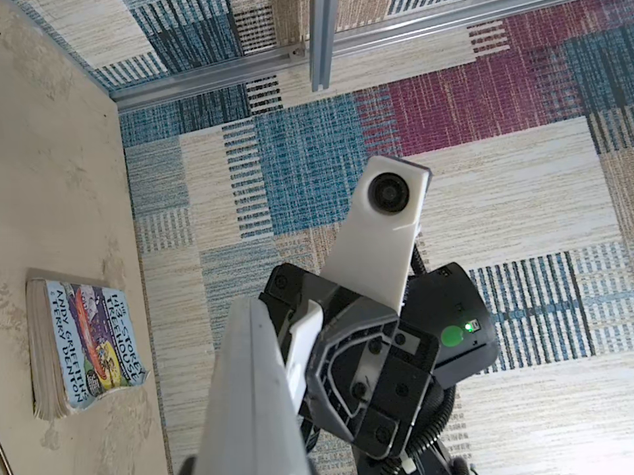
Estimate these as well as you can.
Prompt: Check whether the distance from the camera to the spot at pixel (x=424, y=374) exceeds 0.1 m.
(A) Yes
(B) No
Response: A

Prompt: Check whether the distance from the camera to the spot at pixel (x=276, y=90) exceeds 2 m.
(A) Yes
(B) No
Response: B

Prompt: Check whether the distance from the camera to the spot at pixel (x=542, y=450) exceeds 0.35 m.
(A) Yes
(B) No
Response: A

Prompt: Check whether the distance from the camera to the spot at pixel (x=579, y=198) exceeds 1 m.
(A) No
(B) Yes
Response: A

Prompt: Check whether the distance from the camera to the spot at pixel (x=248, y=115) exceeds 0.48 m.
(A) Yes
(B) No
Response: A

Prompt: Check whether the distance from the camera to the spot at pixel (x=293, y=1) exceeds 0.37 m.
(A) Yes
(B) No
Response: A

